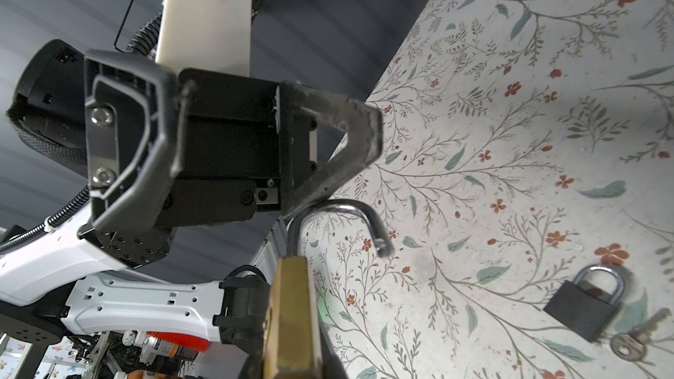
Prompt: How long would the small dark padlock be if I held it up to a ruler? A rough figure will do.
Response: Around 50 millimeters.

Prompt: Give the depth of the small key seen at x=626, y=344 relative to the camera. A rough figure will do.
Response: Around 198 millimeters.

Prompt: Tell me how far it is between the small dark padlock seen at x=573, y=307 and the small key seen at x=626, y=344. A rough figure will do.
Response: Around 31 millimeters.

